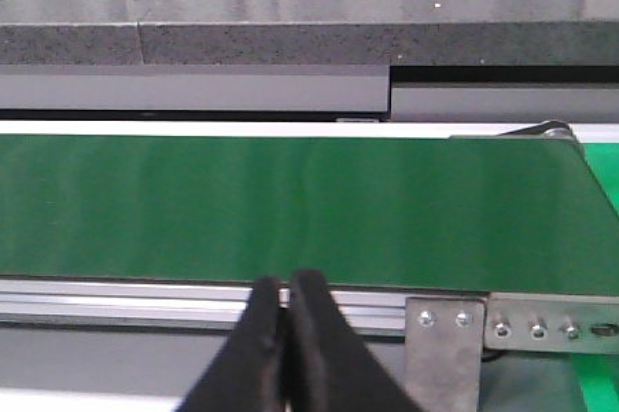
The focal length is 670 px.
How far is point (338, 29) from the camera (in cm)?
56.8
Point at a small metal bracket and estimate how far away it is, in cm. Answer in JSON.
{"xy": [444, 327], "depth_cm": 29.4}
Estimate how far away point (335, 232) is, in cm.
33.8
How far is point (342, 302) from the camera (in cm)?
30.2
